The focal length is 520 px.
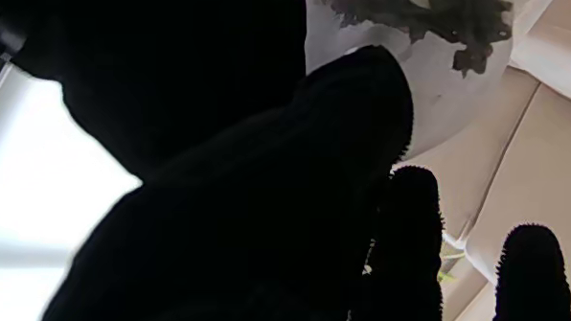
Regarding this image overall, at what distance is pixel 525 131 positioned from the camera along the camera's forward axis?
614 millimetres

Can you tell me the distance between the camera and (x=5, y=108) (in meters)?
1.055

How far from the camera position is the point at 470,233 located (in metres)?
0.614

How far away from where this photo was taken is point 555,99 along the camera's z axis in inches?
23.82

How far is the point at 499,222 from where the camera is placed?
59.5 centimetres

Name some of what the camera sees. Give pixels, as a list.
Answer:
- tea bag [409, 7]
